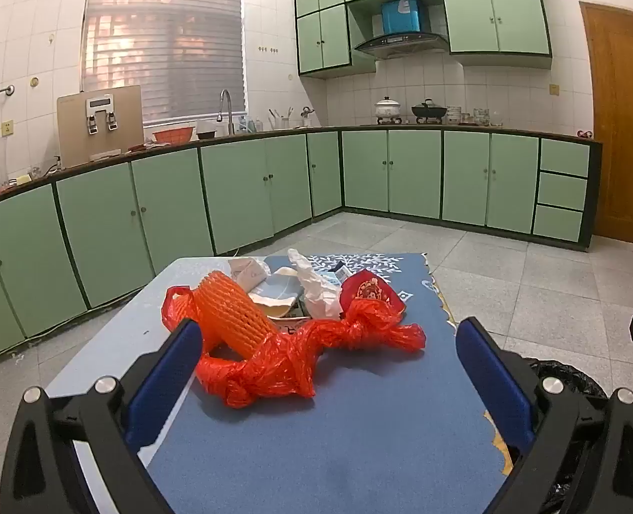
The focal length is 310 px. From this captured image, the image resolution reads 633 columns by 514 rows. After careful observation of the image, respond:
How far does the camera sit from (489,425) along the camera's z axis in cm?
23.7

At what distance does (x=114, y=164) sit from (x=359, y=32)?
245.3 centimetres

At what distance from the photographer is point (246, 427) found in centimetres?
27.3

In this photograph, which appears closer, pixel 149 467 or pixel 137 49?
pixel 149 467

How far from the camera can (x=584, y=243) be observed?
5.090 feet

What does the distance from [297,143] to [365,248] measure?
0.961 m

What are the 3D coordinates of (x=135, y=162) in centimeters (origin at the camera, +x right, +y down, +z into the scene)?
(-96.8, -48.1, 136.5)

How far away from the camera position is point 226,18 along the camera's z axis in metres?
1.968

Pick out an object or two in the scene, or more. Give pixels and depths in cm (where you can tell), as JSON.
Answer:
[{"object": "orange foam fruit net", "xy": [229, 308]}, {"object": "crumpled red plastic bag", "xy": [308, 354], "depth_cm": 31.2}, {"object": "red packet", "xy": [370, 291]}, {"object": "blue cloth", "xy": [328, 434], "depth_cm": 26.4}, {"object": "torn carton", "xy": [273, 288], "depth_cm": 42.0}]

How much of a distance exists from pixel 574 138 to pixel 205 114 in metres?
2.720

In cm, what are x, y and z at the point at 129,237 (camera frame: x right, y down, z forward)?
(-101.7, -8.8, 144.0)

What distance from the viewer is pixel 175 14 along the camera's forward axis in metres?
1.628

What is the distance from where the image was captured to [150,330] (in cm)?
43.1

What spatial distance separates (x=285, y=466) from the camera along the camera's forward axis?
231 mm

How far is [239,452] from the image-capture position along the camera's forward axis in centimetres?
24.4

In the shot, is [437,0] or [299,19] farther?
[299,19]

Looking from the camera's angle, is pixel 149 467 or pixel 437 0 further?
pixel 437 0

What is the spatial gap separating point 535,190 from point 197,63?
2.709m
